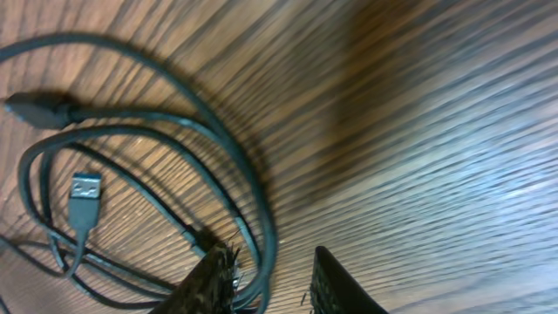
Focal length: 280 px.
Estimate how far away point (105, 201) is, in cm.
15.4
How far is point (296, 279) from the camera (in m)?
0.137
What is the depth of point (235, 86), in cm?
9.6
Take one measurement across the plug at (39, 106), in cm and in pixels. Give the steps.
Actual size: about 1.6 cm
Edge pixels: (38, 128), (40, 92)
Size in pixels = sqrt((40 - 38)^2 + (128 - 92)^2) = 36 px
